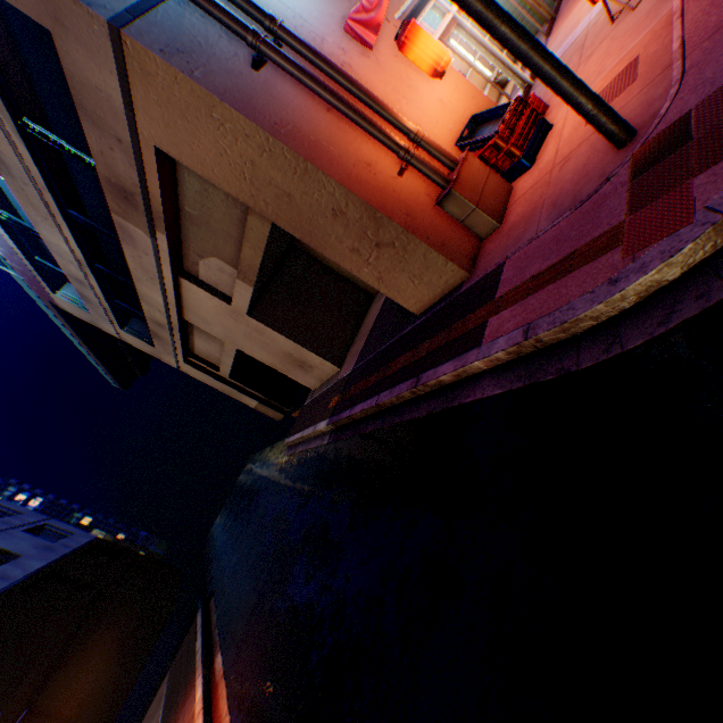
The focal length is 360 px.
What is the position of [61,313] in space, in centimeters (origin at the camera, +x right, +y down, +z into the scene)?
(-3575, -573, 4335)

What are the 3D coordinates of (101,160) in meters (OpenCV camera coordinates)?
(-4.93, -3.80, 6.90)

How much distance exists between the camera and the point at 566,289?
3400 millimetres

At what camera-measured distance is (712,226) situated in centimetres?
240

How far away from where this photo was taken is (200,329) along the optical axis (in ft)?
46.3

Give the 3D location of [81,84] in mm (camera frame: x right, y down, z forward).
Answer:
(-4280, -4220, 5550)

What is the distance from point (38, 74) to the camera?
6.60 meters

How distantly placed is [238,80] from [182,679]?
12290mm

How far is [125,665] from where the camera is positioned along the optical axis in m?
15.8

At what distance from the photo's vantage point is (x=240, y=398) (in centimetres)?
1893

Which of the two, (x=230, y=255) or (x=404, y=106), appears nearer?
(x=404, y=106)

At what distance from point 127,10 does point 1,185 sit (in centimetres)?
974

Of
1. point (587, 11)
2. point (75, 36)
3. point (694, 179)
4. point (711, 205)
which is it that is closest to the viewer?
point (711, 205)

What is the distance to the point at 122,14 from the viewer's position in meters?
4.66

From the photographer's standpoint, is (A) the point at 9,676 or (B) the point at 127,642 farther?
(B) the point at 127,642

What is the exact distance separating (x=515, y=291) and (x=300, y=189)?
3581mm

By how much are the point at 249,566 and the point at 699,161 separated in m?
11.1

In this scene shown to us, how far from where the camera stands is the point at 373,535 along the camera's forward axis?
463 centimetres

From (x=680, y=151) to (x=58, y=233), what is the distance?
13.7 m

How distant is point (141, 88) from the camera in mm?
5180

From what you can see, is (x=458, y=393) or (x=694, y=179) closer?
(x=694, y=179)

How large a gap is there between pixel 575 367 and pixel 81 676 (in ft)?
73.7

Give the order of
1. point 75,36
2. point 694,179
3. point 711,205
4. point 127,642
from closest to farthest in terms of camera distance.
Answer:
point 711,205 → point 694,179 → point 75,36 → point 127,642
